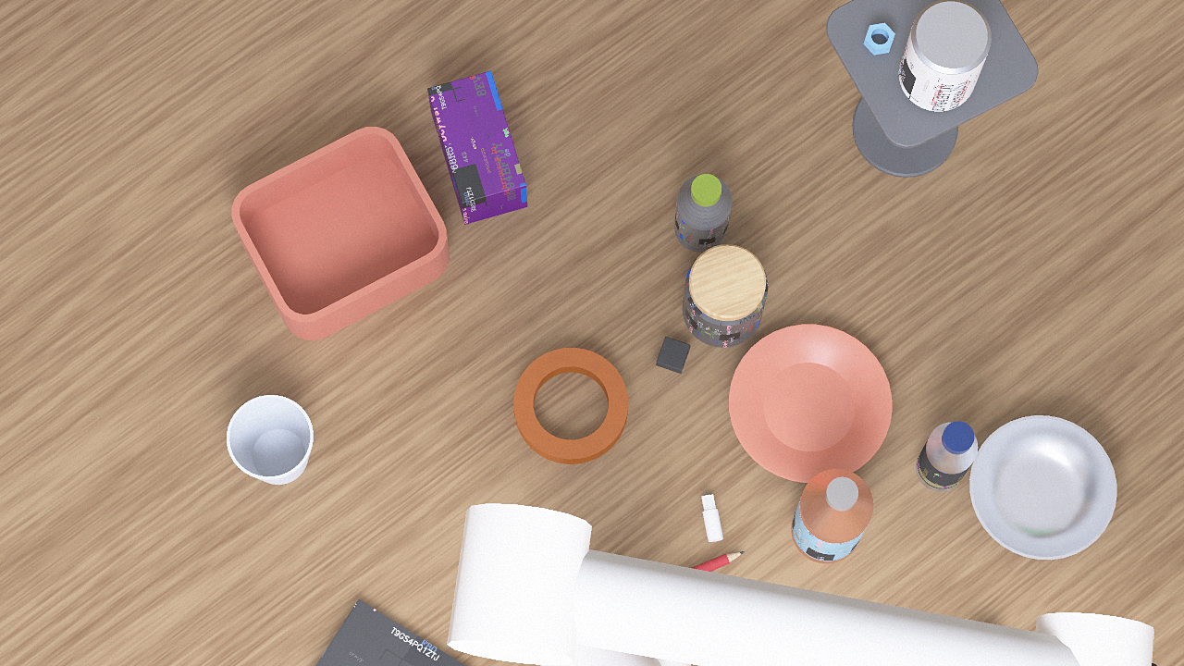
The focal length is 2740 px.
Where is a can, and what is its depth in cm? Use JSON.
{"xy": [944, 55], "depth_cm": 251.6}
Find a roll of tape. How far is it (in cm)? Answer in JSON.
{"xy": [571, 364], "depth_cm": 276.5}
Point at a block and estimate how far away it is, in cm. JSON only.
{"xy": [672, 354], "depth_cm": 277.7}
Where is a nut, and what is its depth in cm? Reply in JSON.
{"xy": [883, 31], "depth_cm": 263.0}
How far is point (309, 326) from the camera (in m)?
2.742
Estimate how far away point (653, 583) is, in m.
2.069
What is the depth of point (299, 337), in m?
2.793
